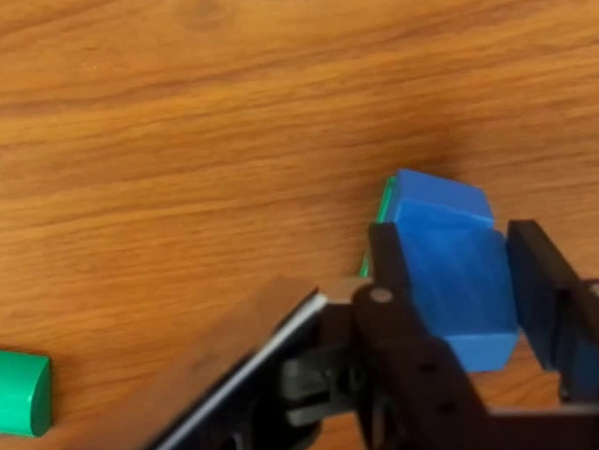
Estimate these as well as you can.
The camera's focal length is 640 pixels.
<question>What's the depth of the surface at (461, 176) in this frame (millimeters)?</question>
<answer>220 millimeters</answer>
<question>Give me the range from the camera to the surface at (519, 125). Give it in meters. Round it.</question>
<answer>0.21 meters</answer>
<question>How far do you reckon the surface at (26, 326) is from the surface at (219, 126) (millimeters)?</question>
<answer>120 millimeters</answer>
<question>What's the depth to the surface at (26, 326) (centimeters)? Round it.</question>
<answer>27 centimeters</answer>
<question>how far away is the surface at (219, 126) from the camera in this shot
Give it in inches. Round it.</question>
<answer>9 inches</answer>
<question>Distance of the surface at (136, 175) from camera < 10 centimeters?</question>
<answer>no</answer>
